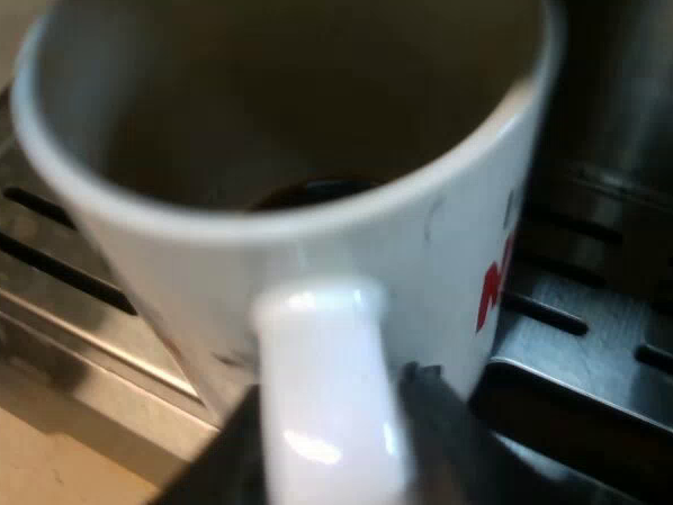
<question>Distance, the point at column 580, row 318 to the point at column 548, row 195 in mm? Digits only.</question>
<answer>43</answer>
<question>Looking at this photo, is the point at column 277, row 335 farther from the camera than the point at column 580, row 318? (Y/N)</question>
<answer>N</answer>
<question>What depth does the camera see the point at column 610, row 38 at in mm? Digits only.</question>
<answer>173</answer>
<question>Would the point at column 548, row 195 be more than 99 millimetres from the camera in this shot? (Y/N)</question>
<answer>Y</answer>
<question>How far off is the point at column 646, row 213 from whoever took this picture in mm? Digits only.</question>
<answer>200</answer>
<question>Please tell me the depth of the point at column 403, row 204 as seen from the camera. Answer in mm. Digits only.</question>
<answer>94</answer>
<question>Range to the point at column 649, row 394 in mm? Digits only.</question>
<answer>168</answer>
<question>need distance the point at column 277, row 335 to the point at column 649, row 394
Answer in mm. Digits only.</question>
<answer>117</answer>
